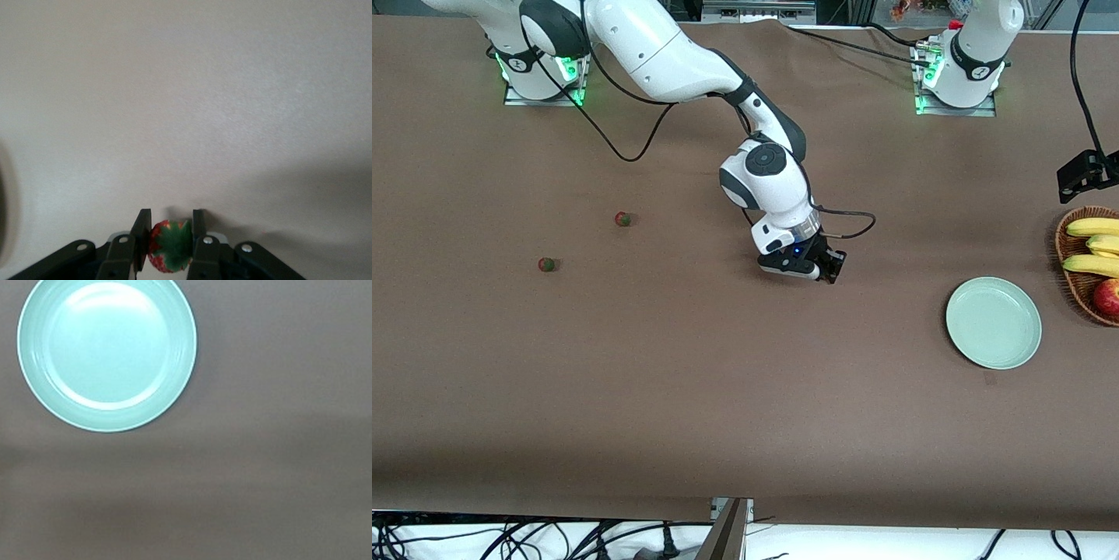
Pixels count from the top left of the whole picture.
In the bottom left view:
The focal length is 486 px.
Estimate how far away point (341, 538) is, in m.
0.569
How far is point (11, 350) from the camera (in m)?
0.565
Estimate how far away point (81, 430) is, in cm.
57.3
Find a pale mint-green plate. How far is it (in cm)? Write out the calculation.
Pixel: (107, 340)
Endpoints: (36, 284), (177, 398)
Size in the image = √((177 − 36)² + (398 − 284)²) = 181 px
Real size ≈ 19.9 cm
Depth = focal length × real size / size in the image = 486 × 19.9 / 181 = 53.4 cm
